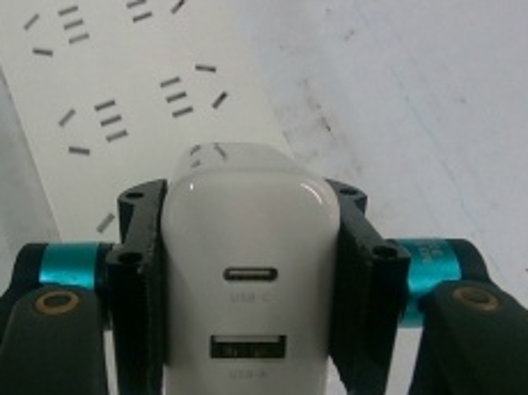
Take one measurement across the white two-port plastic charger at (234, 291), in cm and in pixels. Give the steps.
Physical size ≈ 3.1 cm
Opposite edges: (168, 291), (331, 291)
Size in the image = 331 − 168 = 163 px
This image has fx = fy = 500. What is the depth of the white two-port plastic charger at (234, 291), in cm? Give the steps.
Distance = focal length × physical size / size in the image = 500 × 3.1 / 163 = 9.5 cm
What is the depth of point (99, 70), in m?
0.179
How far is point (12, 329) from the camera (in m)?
0.070
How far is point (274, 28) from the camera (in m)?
0.217
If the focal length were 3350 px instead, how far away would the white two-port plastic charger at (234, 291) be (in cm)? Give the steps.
Distance = focal length × physical size / size in the image = 3350 × 3.1 / 163 = 63.7 cm
